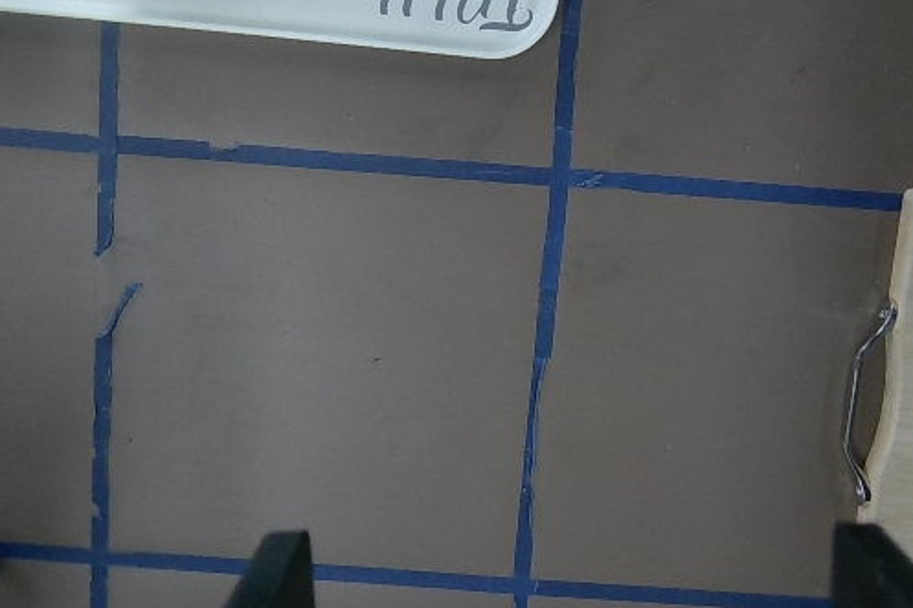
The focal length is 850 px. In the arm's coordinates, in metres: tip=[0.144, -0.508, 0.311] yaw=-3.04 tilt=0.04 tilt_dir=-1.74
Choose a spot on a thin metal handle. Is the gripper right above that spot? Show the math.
Thin metal handle: at (886, 320)
Going straight down, the gripper lands at: (521, 302)
Offset right in the image ≈ 0.200 m
Offset up in the image ≈ -0.013 m
Image right, in the arm's axes = (cos(yaw), sin(yaw)) = (cos(-3.04), sin(-3.04)) = (-0.995, -0.101)
Image up, in the arm's axes = (-sin(yaw), cos(yaw)) = (0.101, -0.995)
Move = offset right × image right + offset up × image up = 0.200 × (-0.995, -0.101) + (-0.013) × (0.101, -0.995) = (-0.200, -0.007) m
Target = tip + move = (0.144, -0.508) + (-0.200, -0.007) = (-0.056, -0.515) m
Distance to move = √((-0.200)² + (-0.007)²) = 0.200 m
Lined up (within 0.02 m)? 0.200 ≥ 0.02, so no
